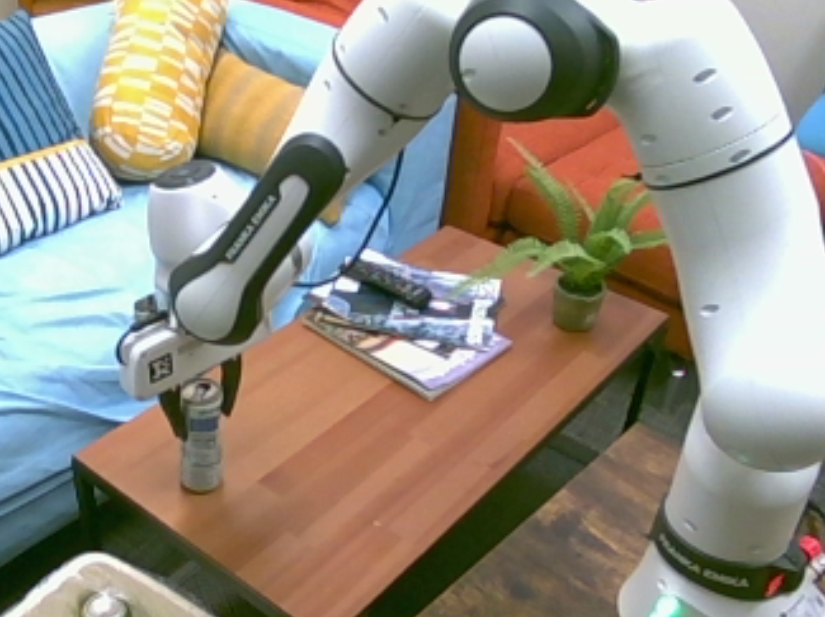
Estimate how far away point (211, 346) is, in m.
1.180
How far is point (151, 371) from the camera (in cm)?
113.6
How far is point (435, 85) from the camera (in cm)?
84.1
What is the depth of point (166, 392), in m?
1.176
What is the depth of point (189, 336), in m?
1.149
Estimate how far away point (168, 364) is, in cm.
114.8
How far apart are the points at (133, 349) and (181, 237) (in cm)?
14.4
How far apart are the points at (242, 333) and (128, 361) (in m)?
0.193
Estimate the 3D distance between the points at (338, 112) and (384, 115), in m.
0.039
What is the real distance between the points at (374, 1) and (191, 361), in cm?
48.6
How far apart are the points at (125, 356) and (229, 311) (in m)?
0.200
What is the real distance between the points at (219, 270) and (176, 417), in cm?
30.4
